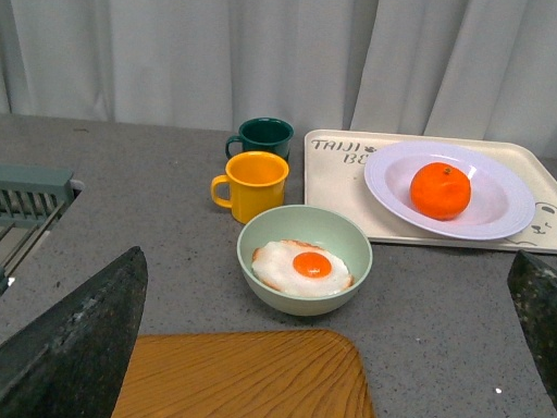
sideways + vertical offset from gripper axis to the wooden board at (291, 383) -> Approximately 0.4cm to the left and 25.6cm down.
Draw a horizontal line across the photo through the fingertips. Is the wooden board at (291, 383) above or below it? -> In the photo, the wooden board at (291, 383) is below the fingertips.
